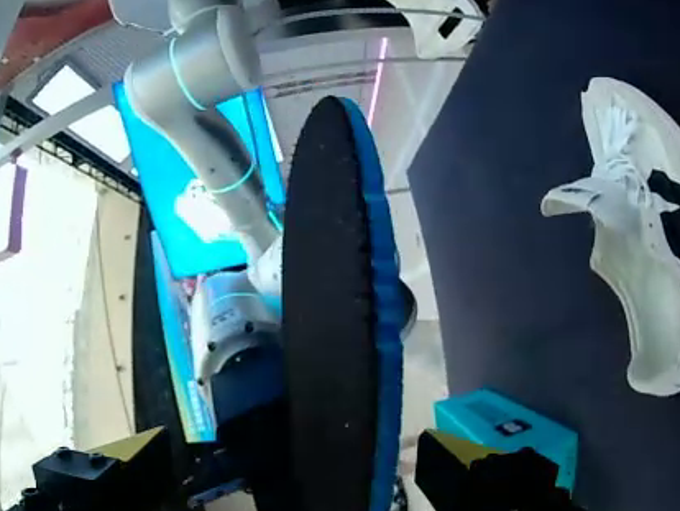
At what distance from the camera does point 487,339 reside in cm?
71.6

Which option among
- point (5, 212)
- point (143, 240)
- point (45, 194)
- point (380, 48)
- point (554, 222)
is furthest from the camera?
point (143, 240)

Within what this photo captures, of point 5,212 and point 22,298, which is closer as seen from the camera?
point 5,212

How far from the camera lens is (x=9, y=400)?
8.667 feet

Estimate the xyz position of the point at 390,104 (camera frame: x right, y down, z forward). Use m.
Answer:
(0.573, -1.646, 3.508)

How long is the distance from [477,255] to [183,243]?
134.8 centimetres

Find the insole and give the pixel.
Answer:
[332, 363]

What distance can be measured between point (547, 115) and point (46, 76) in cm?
332.3

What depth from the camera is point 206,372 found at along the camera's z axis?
0.815 feet

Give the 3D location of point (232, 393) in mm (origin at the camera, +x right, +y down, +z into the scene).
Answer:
(-70, 90, 207)

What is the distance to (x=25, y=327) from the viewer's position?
3201 millimetres

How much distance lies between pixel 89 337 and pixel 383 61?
550.1cm

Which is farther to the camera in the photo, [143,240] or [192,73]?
[143,240]

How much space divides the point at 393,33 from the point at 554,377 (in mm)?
2004

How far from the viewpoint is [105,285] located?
16.219 feet

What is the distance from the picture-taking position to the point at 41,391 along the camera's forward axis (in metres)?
3.235

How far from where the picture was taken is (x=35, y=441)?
2852 millimetres

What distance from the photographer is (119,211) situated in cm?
545.6
